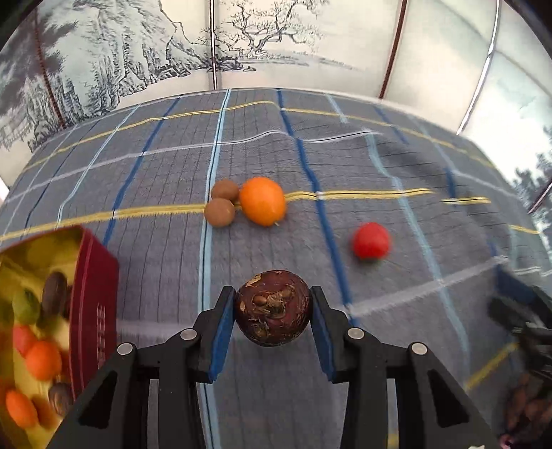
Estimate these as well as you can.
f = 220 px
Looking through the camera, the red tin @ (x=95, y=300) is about 4.1 inches away.
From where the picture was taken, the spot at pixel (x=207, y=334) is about 2.9 inches away.
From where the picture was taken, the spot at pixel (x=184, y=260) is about 6.4 inches away.
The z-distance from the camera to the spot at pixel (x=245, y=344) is 5.0 inches.
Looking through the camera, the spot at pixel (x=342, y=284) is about 6.2 inches away.
